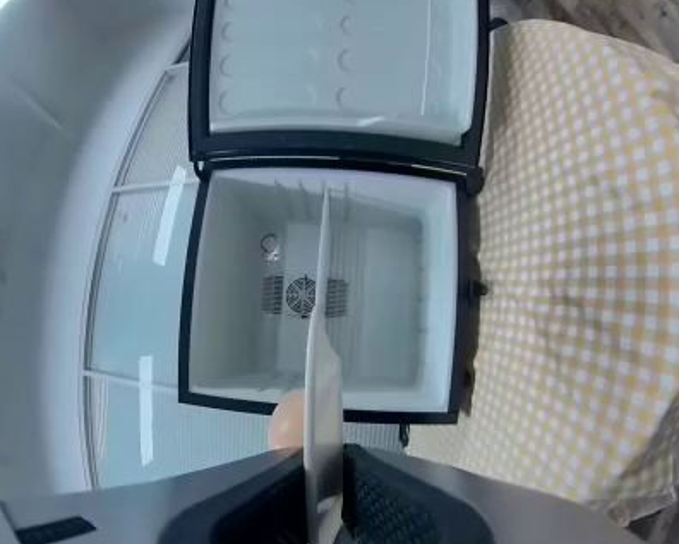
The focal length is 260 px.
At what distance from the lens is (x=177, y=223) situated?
127.5 cm

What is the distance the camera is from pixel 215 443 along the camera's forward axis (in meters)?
0.990

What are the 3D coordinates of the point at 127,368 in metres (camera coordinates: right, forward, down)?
(-1.125, 1.070, 0.463)

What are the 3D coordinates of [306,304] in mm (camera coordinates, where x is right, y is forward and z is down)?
(-76, 585, 73)

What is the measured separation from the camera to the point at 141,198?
1.325 metres

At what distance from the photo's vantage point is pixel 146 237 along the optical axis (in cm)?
125.9

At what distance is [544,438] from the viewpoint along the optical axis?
7.85 inches

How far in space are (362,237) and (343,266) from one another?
8.6cm

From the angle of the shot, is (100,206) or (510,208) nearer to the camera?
(510,208)

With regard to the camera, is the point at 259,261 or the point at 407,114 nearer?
the point at 407,114

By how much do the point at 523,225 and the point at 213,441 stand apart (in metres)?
1.389

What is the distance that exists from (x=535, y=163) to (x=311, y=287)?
0.473 m

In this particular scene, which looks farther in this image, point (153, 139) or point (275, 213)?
point (153, 139)

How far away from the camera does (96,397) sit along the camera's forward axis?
101.6cm

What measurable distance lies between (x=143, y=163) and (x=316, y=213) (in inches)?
60.78

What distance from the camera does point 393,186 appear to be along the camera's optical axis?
0.452 m

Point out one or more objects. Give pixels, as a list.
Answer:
- egg (287,424)
- plate (323,362)

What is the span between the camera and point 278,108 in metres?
0.369
